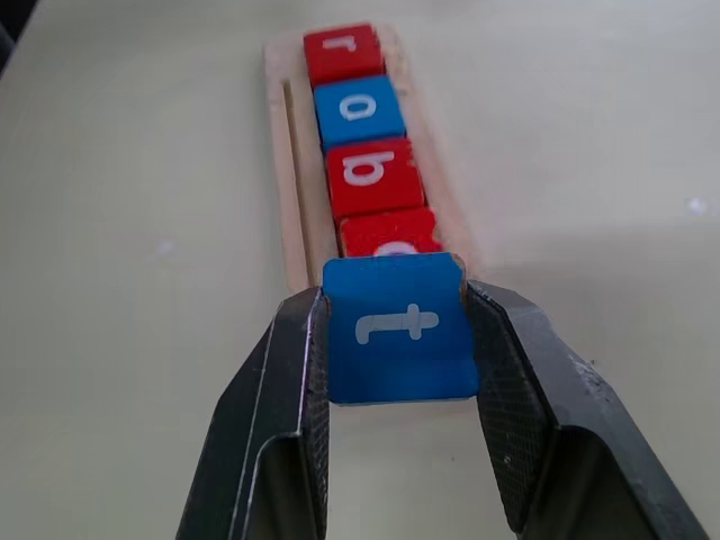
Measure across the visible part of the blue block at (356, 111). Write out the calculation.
Physical span ≈ 2.9 cm
Edges: (318, 118), (397, 104)
Span in pixels = √((397 - 318)² + (118 - 104)²) = 80 px
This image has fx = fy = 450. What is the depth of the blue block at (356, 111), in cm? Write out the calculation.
Depth = focal length · physical span / span in pixels = 450 · 2.9 / 80 = 16.3 cm
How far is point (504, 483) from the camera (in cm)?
7.3
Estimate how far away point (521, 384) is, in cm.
6.5
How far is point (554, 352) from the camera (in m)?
0.07
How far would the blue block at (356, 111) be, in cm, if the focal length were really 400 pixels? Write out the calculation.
Depth = focal length · physical span / span in pixels = 400 · 2.9 / 80 = 14.5 cm
